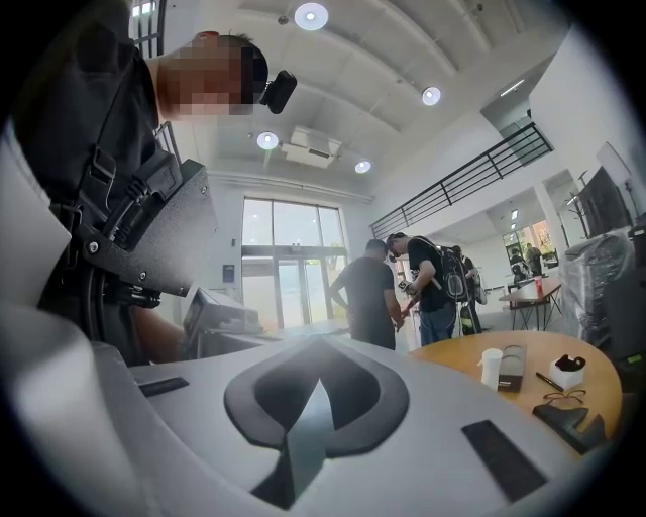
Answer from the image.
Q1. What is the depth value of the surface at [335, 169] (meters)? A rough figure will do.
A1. 5.59

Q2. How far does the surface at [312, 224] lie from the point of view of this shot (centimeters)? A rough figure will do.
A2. 558

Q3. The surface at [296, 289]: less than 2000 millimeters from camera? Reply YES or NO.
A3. NO

